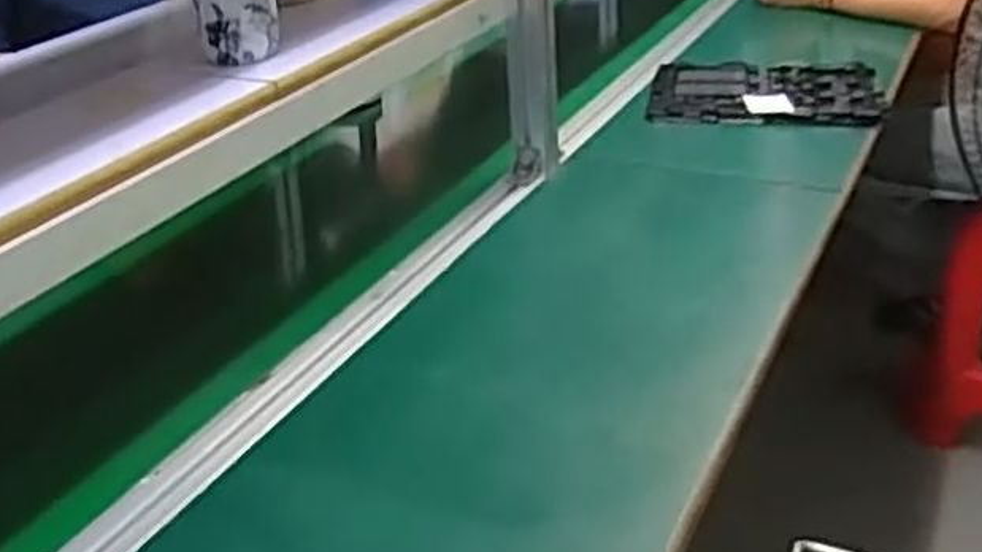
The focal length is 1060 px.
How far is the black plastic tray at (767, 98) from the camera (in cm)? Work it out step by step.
Edges: (648, 92), (886, 97)
True size ≈ 30.9 cm
Size in the image = sqrt((886 - 648)^2 + (97 - 92)^2) = 238 px
Distance from the camera = focal length * true size / size in the image = 1060 * 30.9 / 238 = 137.6 cm
